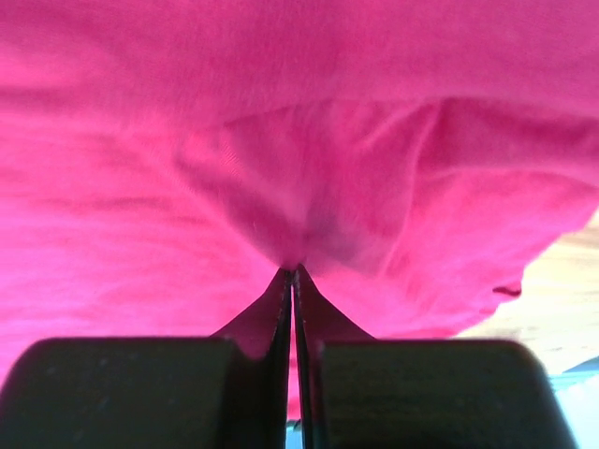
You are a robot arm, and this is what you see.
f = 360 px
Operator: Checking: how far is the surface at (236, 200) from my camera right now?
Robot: approximately 12.2 cm
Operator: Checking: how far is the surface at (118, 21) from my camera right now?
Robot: approximately 7.8 cm
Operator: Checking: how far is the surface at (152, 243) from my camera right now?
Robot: approximately 14.7 cm
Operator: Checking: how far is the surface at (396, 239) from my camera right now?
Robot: approximately 14.5 cm
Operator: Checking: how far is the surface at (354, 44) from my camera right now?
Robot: approximately 8.7 cm
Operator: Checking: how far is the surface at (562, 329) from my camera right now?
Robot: approximately 30.4 cm
